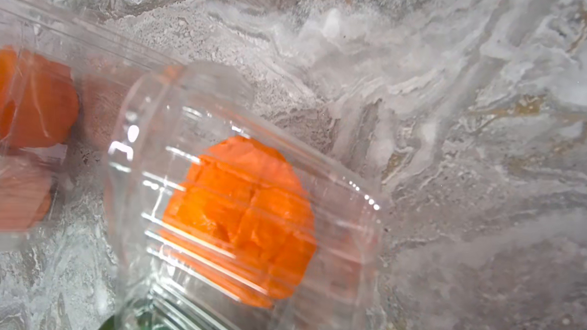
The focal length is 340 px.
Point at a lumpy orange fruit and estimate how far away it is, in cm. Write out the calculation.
Location: (14, 101)
Edge pixels: (6, 143), (28, 52)
Size in pixels = √((28 - 6)² + (143 - 52)²) = 94 px
Real size ≈ 6.5 cm
Depth = focal length × real size / size in pixels = 340 × 6.5 / 94 = 23.5 cm
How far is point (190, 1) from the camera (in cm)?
24.1
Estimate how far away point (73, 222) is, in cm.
28.7
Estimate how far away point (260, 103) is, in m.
0.200
